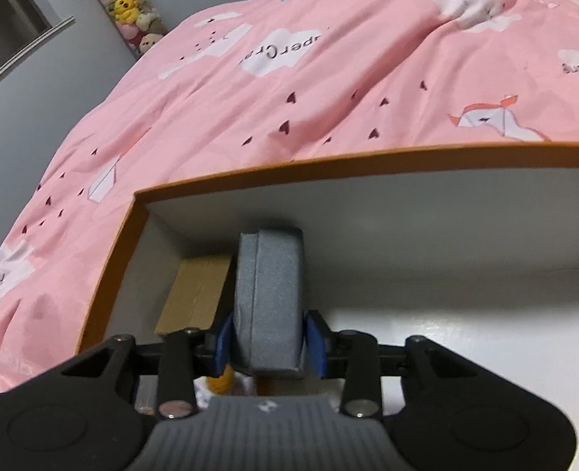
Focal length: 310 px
Measured from the camera, the spot at pixel (190, 323) is 173 mm away.
Between the spot at pixel (464, 349) and the spot at pixel (455, 195), the nearer to the camera turns out to be the spot at pixel (455, 195).
From where the picture was taken, the spot at pixel (500, 299) is about 169 mm away.
In camera coordinates, the spot at pixel (468, 322) has a depth of 172 mm.
The range from the camera to the spot at pixel (370, 352) is 84 mm.
Measured in 3D, the distance from the spot at pixel (190, 323) to the spot at pixel (370, 352) is 121 mm.
From the lens, the spot at pixel (48, 333) is about 205 mm away.
